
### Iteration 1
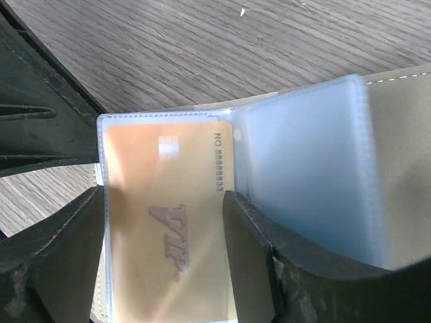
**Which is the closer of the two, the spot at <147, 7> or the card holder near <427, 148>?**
the card holder near <427, 148>

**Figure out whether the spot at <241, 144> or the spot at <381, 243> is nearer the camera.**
the spot at <381, 243>

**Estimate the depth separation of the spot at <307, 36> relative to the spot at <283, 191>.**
approximately 0.021 m

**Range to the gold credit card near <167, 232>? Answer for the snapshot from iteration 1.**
approximately 0.149 m


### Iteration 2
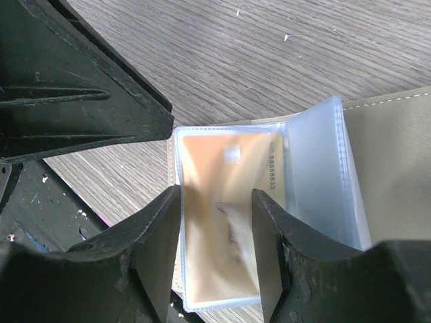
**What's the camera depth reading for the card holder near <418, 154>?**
approximately 0.131 m

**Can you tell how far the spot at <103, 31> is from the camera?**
approximately 0.223 m

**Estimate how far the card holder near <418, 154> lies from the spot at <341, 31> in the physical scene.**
approximately 0.071 m

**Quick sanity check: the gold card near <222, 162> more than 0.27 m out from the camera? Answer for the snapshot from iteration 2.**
no


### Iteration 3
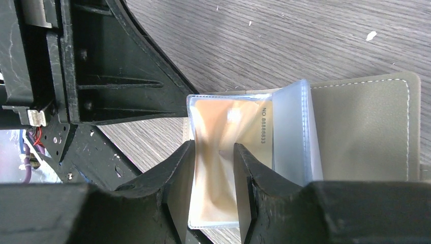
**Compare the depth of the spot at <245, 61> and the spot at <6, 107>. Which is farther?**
the spot at <245, 61>

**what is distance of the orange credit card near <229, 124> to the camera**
approximately 0.154 m

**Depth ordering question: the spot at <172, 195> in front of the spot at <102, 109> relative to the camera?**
yes


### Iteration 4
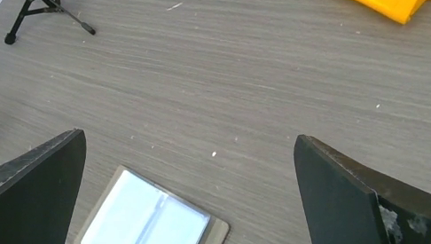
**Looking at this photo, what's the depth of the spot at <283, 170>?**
approximately 0.390 m

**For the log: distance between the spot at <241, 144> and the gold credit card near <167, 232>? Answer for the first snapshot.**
approximately 0.048 m

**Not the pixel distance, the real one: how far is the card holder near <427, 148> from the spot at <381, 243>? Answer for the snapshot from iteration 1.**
approximately 0.055 m

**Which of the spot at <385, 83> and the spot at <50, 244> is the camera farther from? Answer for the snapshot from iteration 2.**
the spot at <50, 244>

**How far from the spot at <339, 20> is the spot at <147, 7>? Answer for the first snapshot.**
approximately 0.087 m

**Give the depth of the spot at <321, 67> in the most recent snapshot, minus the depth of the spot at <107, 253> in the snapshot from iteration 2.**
0.353 m

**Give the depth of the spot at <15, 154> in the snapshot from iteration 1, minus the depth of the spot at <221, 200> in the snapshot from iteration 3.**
-0.026 m

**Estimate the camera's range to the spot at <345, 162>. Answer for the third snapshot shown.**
approximately 0.137 m

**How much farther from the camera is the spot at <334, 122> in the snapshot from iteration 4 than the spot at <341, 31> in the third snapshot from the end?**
0.247 m

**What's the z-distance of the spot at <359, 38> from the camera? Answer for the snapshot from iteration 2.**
approximately 0.141 m

